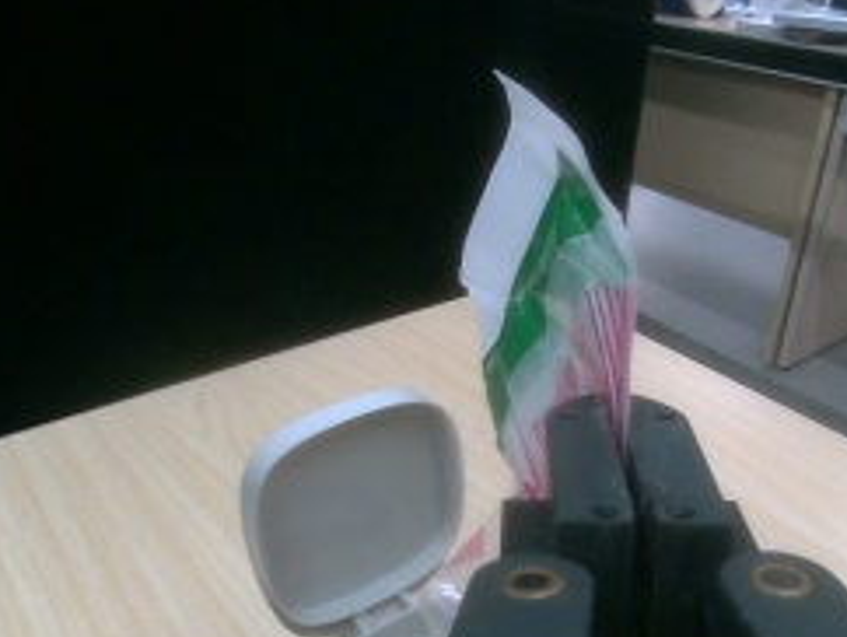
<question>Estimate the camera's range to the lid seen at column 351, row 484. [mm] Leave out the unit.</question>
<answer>241</answer>
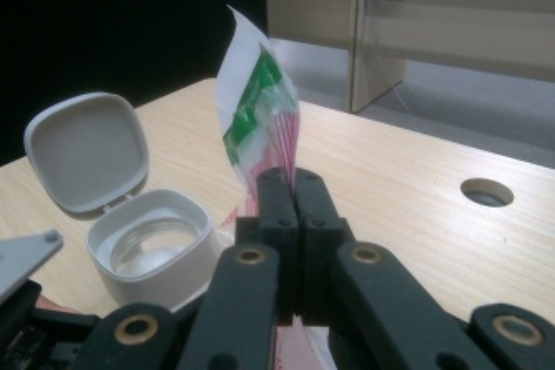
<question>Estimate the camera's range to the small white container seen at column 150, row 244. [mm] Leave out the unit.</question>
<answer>268</answer>
